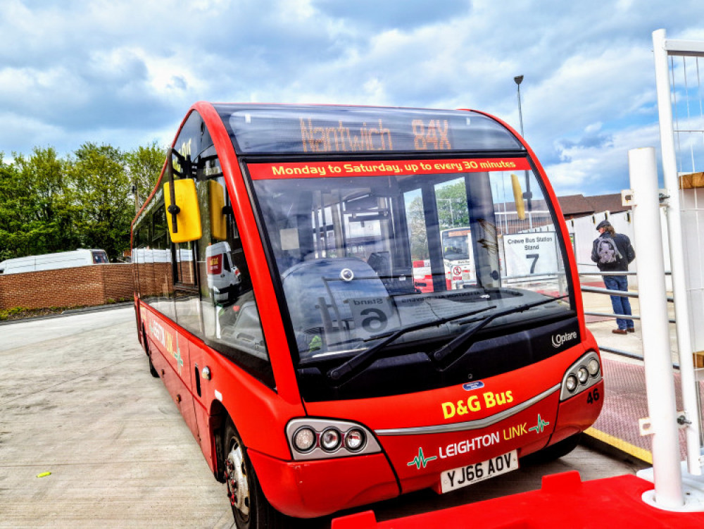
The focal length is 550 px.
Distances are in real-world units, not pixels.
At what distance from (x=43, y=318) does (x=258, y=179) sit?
105 feet

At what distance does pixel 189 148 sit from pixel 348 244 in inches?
55.6

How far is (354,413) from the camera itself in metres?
2.63

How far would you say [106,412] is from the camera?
718 cm

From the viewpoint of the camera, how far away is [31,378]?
34.1ft

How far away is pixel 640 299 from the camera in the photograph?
235 cm

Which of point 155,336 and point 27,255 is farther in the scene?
point 27,255

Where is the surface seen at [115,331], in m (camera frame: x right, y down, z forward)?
(-7.84, 2.21, 18.09)

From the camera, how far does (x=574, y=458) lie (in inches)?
164

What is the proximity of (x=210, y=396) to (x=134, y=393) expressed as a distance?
5.35 metres

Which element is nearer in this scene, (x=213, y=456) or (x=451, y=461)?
(x=451, y=461)

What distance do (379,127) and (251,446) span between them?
2052 mm

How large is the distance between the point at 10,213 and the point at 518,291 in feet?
153

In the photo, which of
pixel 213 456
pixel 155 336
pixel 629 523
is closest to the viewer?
pixel 629 523

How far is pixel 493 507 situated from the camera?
8.18ft

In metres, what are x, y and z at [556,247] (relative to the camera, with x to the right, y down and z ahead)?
(1.35, -0.11, 3.62)

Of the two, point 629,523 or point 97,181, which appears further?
point 97,181

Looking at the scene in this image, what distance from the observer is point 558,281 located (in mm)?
3529

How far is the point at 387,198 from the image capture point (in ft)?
11.6

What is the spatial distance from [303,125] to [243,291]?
1079 millimetres

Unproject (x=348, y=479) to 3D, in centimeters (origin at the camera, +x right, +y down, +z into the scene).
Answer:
(-1, 101, 258)

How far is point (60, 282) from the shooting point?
34.6m

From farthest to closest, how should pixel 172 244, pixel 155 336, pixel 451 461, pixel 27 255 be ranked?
1. pixel 27 255
2. pixel 155 336
3. pixel 172 244
4. pixel 451 461
